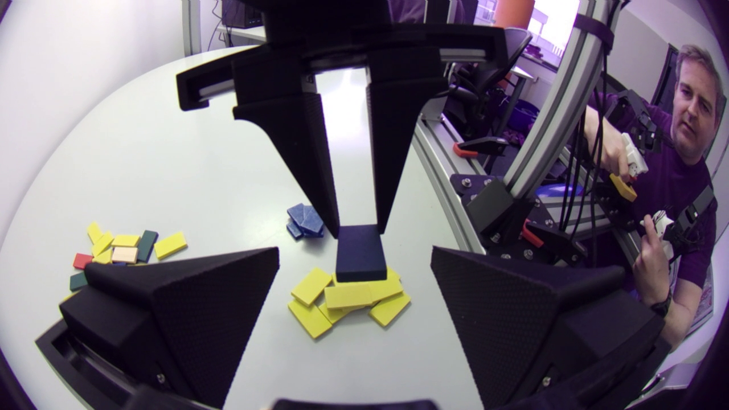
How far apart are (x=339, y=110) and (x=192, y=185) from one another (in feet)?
1.06

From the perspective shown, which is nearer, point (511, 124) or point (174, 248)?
point (174, 248)

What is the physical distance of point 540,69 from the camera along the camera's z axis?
2586mm

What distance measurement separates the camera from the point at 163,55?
806mm

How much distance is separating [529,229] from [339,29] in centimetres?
30.4

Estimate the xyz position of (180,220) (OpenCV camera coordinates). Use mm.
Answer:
(-214, 43, 268)

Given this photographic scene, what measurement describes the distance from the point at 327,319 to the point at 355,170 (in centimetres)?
22.3

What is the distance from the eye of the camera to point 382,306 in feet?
0.76

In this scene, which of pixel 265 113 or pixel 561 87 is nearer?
pixel 265 113

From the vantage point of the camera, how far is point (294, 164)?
0.11m

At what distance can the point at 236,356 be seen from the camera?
6.9 centimetres

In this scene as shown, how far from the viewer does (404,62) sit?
0.09 meters

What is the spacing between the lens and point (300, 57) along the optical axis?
9.5 cm

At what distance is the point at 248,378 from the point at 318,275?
0.12 metres

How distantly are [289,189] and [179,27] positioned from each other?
1176 mm

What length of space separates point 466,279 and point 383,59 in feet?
0.29

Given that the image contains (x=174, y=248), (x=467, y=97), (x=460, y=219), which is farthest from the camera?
(x=467, y=97)

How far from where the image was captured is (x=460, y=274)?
0.08 meters

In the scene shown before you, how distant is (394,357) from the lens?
198 millimetres

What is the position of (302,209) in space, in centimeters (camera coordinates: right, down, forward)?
(-5.9, 2.7, 29.8)

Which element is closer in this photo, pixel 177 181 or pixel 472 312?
pixel 472 312

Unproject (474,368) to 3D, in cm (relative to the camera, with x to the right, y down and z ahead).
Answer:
(4.2, 6.3, 6.5)

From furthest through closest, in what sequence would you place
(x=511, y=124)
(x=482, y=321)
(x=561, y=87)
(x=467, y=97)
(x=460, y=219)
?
(x=511, y=124) → (x=467, y=97) → (x=460, y=219) → (x=561, y=87) → (x=482, y=321)
